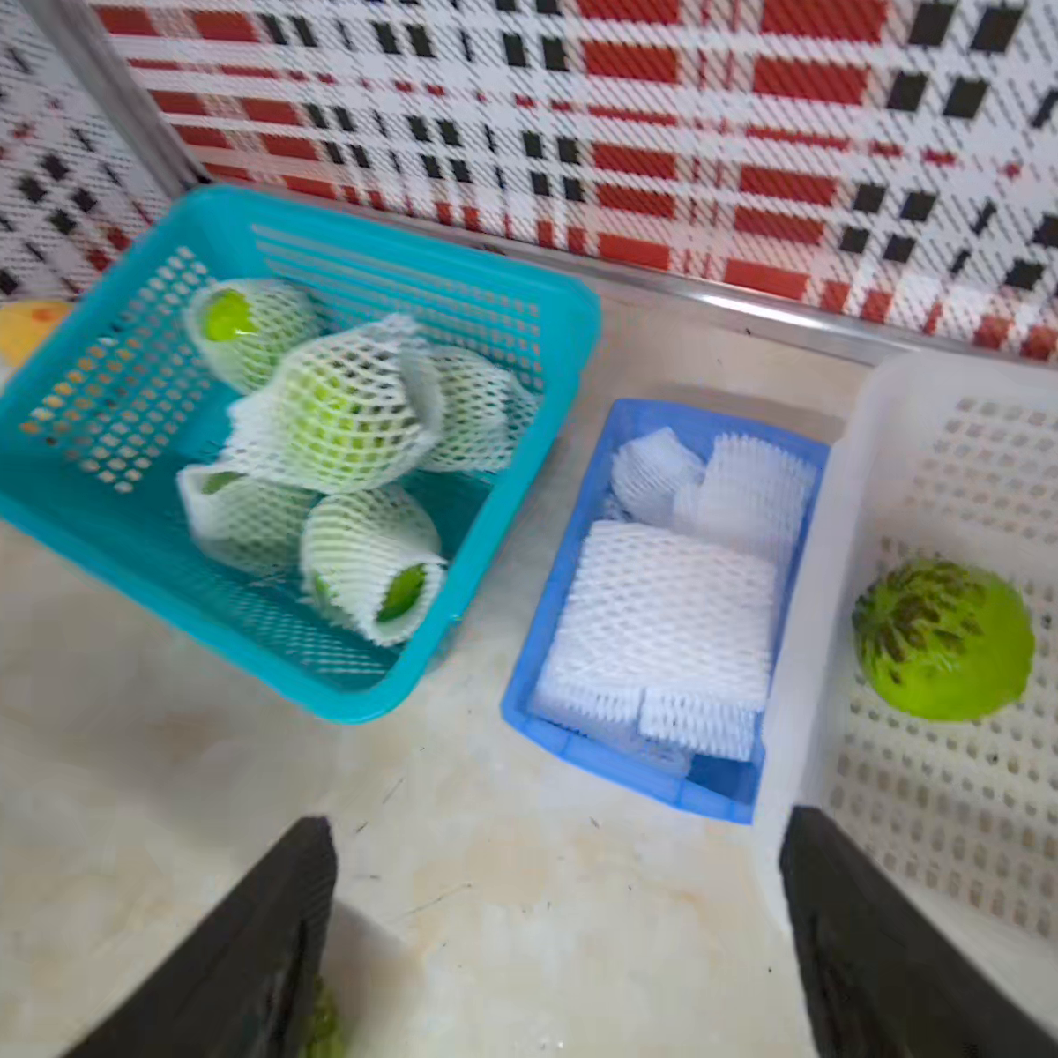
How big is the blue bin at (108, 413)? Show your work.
True size ≈ 26.3 cm
Opposite edges: (158, 613), (396, 229)
Size in the image = √((396 - 158)² + (613 - 229)²) = 452 px
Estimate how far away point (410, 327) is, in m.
0.335
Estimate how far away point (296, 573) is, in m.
0.407
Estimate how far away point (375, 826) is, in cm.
34.2
